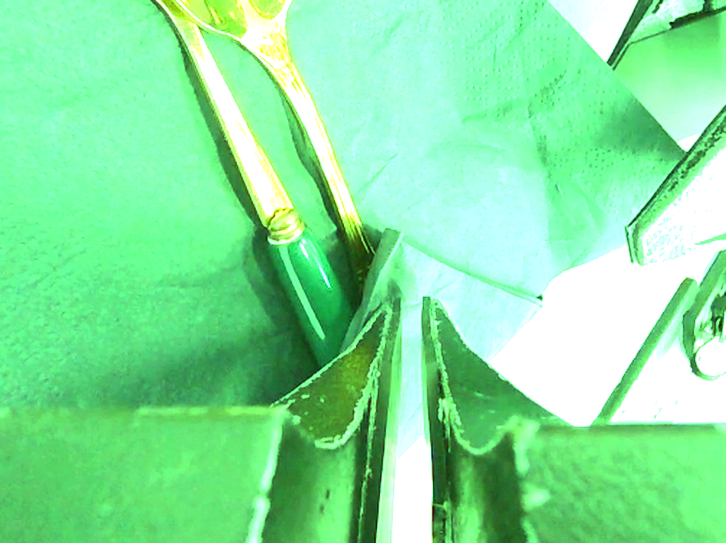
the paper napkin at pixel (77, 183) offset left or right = left 0.057 m
